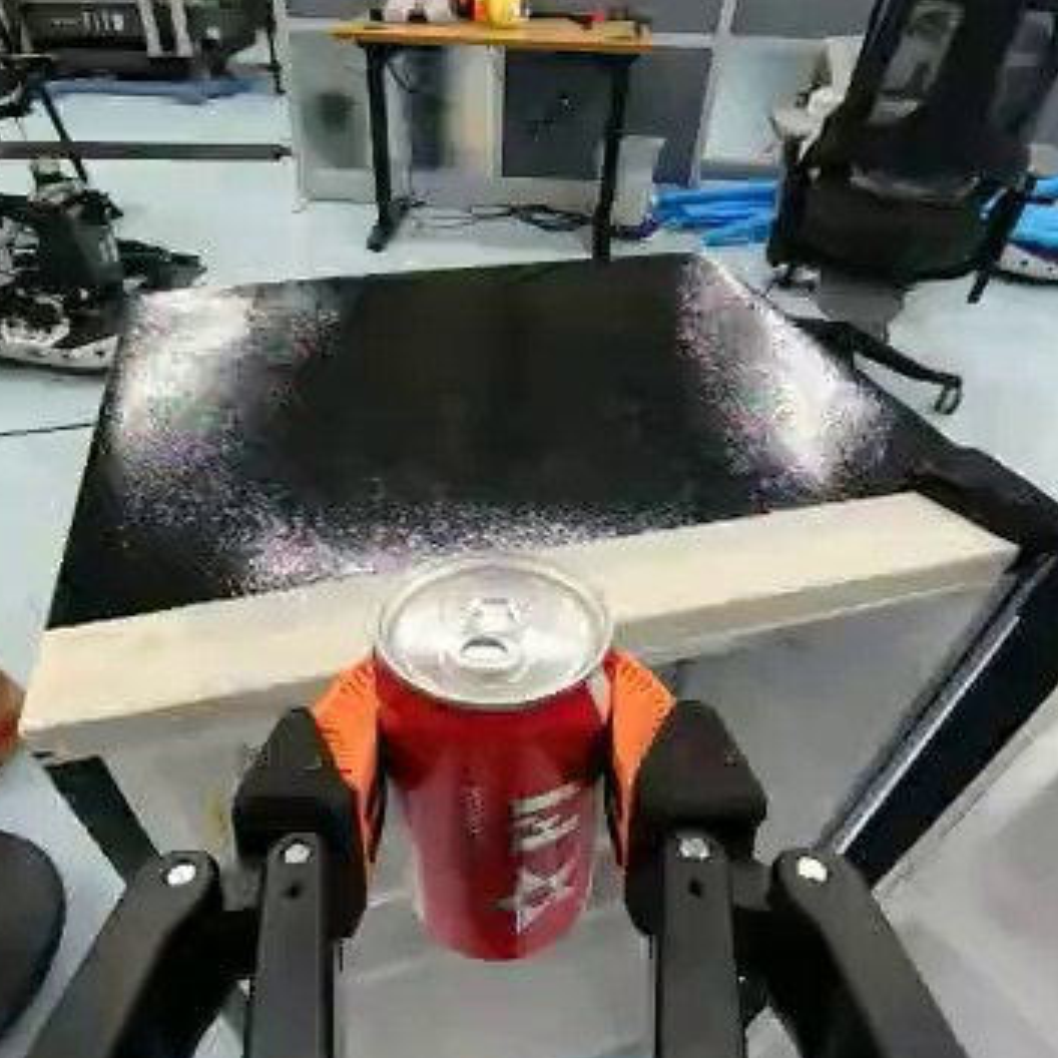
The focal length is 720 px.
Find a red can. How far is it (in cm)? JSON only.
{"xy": [491, 653], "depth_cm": 16.4}
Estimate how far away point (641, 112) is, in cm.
287.9
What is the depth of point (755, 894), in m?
0.122
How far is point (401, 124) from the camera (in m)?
2.933
